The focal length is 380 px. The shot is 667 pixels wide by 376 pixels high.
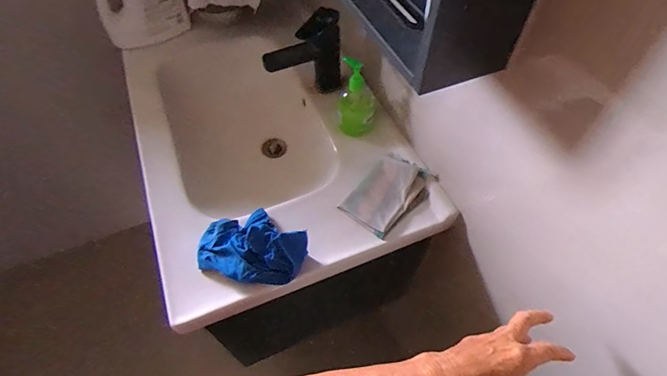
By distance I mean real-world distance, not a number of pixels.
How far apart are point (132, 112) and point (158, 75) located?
0.149 metres

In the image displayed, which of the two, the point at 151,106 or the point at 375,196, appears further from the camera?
the point at 151,106

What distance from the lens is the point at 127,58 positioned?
0.902 metres

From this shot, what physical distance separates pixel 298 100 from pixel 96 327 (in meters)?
0.576

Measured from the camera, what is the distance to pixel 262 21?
0.948 metres

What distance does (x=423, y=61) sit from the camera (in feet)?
1.263

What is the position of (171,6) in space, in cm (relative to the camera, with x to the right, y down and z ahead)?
(-38.5, -43.0, 90.4)

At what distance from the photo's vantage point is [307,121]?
0.894 metres

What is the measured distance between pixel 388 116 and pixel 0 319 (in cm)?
68.9

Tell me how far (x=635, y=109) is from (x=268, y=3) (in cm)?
82.9

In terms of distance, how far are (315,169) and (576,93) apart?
23.93 inches

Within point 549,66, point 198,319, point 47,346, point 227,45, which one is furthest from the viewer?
point 227,45

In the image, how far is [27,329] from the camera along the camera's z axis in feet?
1.859

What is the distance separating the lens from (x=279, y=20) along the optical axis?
3.109 ft

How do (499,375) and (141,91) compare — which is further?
(141,91)

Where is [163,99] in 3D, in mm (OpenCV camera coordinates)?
(-419, -218, 938)

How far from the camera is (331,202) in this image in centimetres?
67.9

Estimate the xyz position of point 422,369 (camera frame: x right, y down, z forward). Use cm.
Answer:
(8.2, 16.7, 35.0)

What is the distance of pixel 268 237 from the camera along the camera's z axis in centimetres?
56.8

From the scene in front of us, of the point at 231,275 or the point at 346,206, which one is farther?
the point at 346,206

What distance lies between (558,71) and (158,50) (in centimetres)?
89.2

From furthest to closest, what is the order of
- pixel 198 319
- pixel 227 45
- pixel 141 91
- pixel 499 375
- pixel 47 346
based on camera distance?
1. pixel 227 45
2. pixel 141 91
3. pixel 47 346
4. pixel 198 319
5. pixel 499 375

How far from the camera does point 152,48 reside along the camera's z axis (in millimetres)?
942
